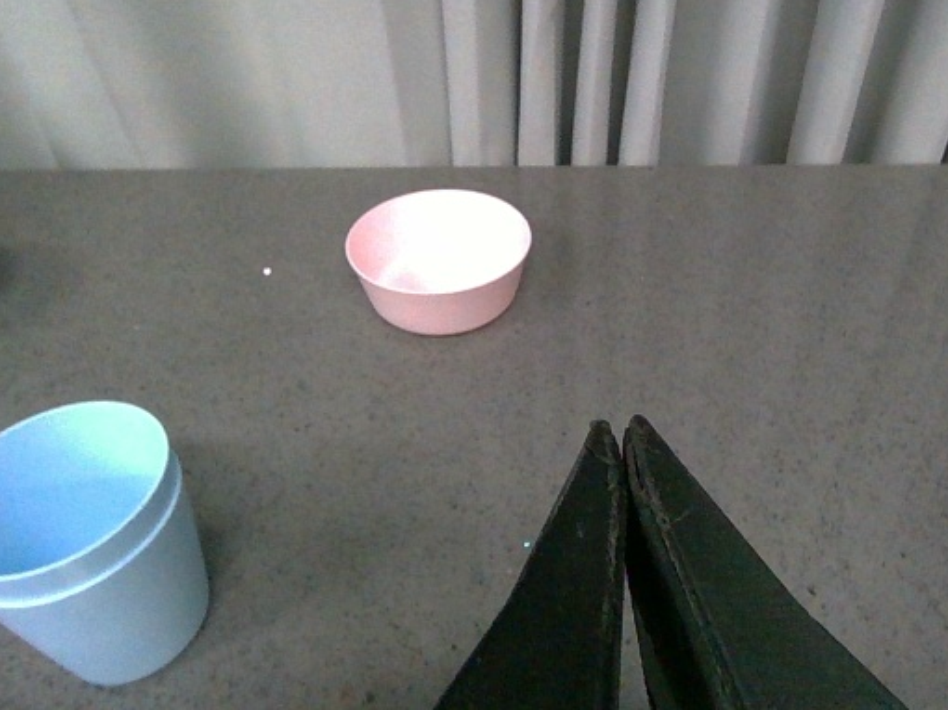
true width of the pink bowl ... 0.111 metres
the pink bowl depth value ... 0.530 metres
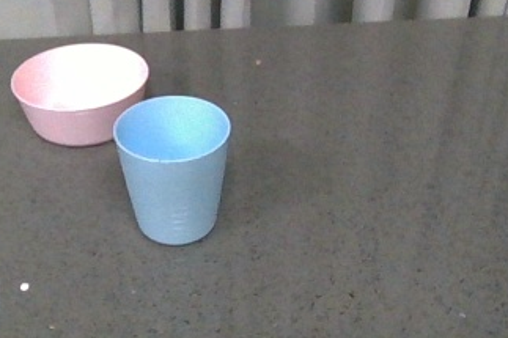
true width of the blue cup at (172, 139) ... 0.065 metres
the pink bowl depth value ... 0.595 metres
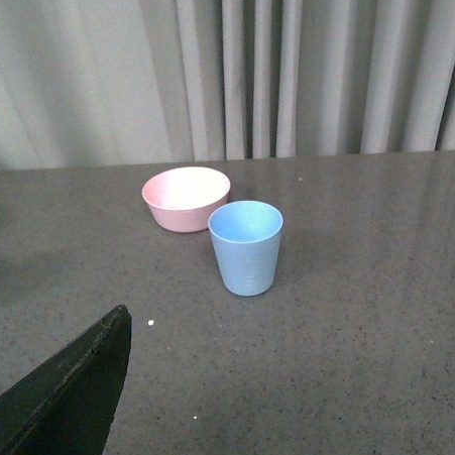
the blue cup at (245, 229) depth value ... 0.451 metres
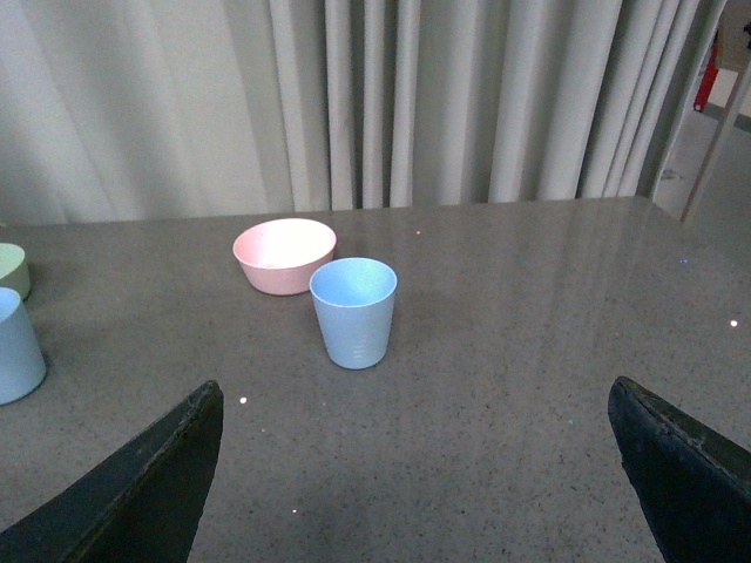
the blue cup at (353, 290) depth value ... 0.450 metres
